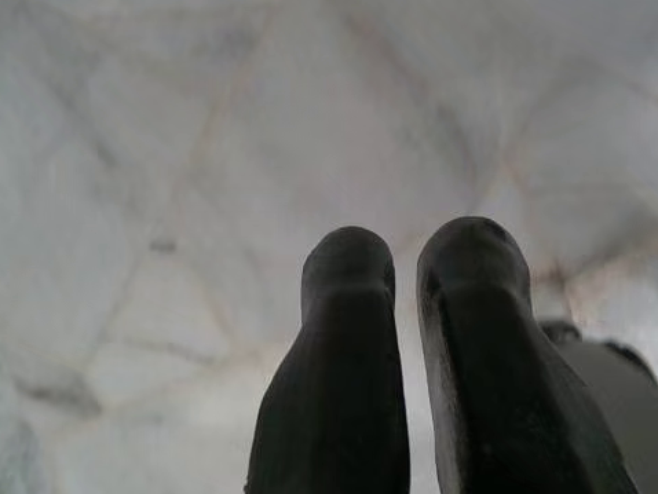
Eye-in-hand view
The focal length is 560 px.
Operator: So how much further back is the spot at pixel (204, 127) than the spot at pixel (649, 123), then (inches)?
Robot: The additional distance from the camera to the spot at pixel (204, 127), beyond the spot at pixel (649, 123), is 3.3 inches.
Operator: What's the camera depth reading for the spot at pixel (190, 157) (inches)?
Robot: The range from the camera to the spot at pixel (190, 157) is 24.7 inches.
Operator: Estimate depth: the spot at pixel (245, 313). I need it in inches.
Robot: From the viewpoint of this photo, the spot at pixel (245, 313) is 25.3 inches away.
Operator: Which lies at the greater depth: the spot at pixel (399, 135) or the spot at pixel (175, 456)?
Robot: Of the spot at pixel (399, 135) and the spot at pixel (175, 456), the one sitting further away is the spot at pixel (175, 456).
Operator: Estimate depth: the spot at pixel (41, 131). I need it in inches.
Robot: In camera coordinates, the spot at pixel (41, 131) has a depth of 26.2 inches.
